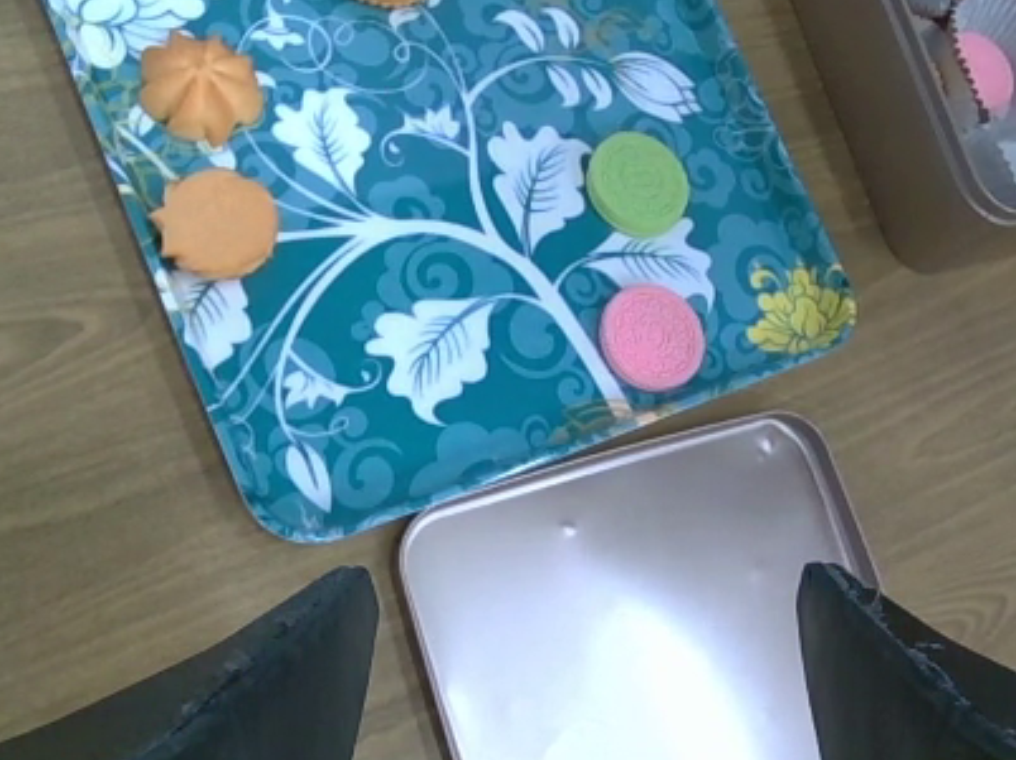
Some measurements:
The cookie located at (638, 185) measures 4.5 cm across.
The range from the camera to the cookie located at (638, 185) is 40.9 cm.
